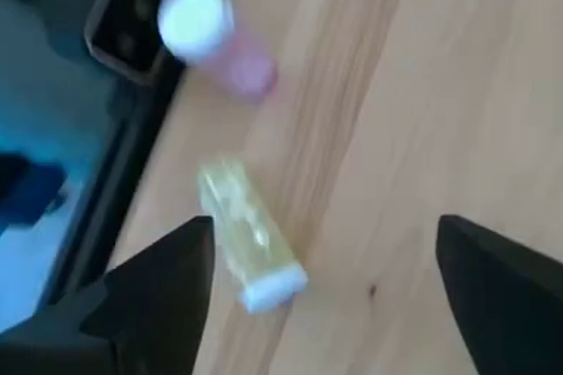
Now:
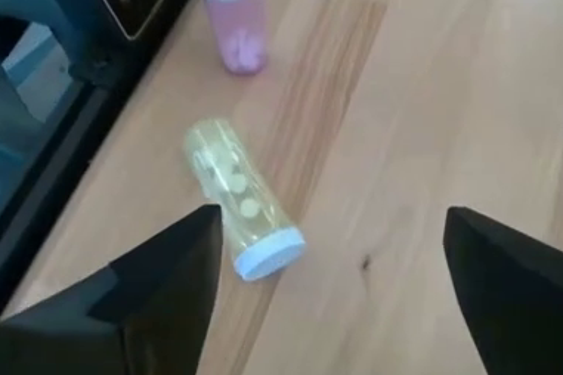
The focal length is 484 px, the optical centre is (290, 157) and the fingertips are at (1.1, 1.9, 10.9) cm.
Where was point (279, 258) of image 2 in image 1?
[283, 292]
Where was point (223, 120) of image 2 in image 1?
[231, 155]
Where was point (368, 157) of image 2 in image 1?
[377, 176]
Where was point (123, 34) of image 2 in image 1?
[134, 81]
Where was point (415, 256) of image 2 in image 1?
[425, 279]
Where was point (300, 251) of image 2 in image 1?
[304, 285]
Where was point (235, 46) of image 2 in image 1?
[236, 77]
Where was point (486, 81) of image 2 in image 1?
[514, 73]
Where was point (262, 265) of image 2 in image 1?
[267, 299]
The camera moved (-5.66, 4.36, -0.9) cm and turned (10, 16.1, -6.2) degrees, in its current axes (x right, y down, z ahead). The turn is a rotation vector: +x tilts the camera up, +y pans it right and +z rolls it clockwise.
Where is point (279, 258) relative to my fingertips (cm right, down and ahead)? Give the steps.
In image 1: (283, 292)
Lens distortion: small
Without the rotation = (283, 292) rotated by (-10, -16.1, 6.2) degrees = (115, 389)
Shift in x = 115 - 279 = -164 px
Pixels from centre = 115 - 290 = -175 px
Depth = (focal length * move right - pixels from centre * move ahead) / shift = (484 * (-5.66) - (-175) * (-0.9)) / (-164) = (-2739.44 - 157.5) / (-164) = -2896.94 / (-164) = 17.7 cm
Right of the camera = (x - centre x) * depth / focal length = (279 - 290) * 17.7 / 484 = -0.4 cm
Down from the camera = (y - centre y) * depth / focal length = (258 - 157) * 17.7 / 484 = 3.7 cm
Offset = (right, down, depth) - fingertips = (-0.4, 3.7, 17.7) - (1.1, 1.9, 10.9) = (-1.5, 1.8, 6.8) cm
Between the fingers? no
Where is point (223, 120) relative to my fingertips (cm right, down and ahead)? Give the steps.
In image 1: (231, 155)
Lens distortion: small
Without the rotation = (231, 155) rotated by (-10, -16.1, 6.2) degrees = (78, 229)
Shift in x = 78 - 223 = -145 px
Pixels from centre = 78 - 290 = -212 px
Depth = (focal length * move right - pixels from centre * move ahead) / shift = (484 * (-5.66) - (-212) * (-0.9)) / (-145) = (-2739.44 - 190.8) / (-145) = -2930.24 / (-145) = 20.2 cm
Right of the camera = (x - centre x) * depth / focal length = (223 - 290) * 20.2 / 484 = -2.8 cm
Down from the camera = (y - centre y) * depth / focal length = (120 - 157) * 20.2 / 484 = -1.5 cm
Offset = (right, down, depth) - fingertips = (-2.8, -1.5, 20.2) - (1.1, 1.9, 10.9) = (-3.9, -3.4, 9.3) cm
Between the fingers? no
